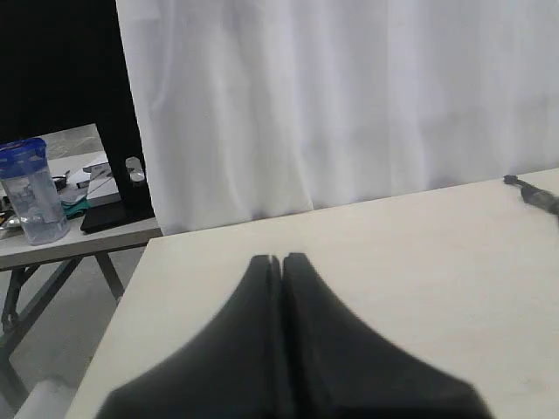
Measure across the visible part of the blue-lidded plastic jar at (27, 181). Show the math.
Physical span ≈ 18.2 cm
Endpoints: (16, 142), (45, 242)
Span in pixels = √((45 - 16)² + (242 - 142)²) = 104 px
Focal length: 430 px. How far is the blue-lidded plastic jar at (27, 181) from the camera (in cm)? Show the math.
Distance from the camera = focal length × physical span / span in pixels = 430 × 18.2 / 104 = 75.2 cm
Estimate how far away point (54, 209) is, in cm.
77.5
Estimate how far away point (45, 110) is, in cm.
77.7
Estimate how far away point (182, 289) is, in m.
0.57
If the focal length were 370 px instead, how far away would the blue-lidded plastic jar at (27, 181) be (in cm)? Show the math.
Distance from the camera = focal length × physical span / span in pixels = 370 × 18.2 / 104 = 64.8 cm
